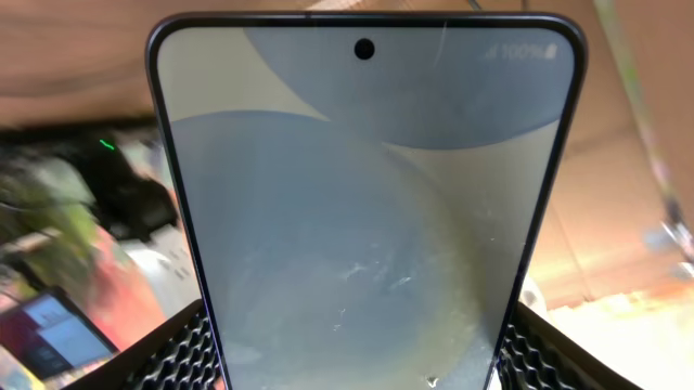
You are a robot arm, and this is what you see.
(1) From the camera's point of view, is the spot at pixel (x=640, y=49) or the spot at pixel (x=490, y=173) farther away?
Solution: The farther one is the spot at pixel (x=640, y=49).
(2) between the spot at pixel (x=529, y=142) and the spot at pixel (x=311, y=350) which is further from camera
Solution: The spot at pixel (x=311, y=350) sits farther back.
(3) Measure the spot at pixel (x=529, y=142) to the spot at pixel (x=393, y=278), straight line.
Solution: I'd say 1.5 inches.
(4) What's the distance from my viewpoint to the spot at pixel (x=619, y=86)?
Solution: 29.6 inches from the camera.
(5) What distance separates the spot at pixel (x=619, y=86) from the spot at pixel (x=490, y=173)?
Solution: Straight line: 36.0 inches.
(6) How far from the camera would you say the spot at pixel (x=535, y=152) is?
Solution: I'd estimate 2.5 inches.
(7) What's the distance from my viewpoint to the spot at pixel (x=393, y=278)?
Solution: The depth is 3.0 inches.
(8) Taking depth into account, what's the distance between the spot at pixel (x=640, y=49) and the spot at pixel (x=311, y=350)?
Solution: approx 33.4 inches
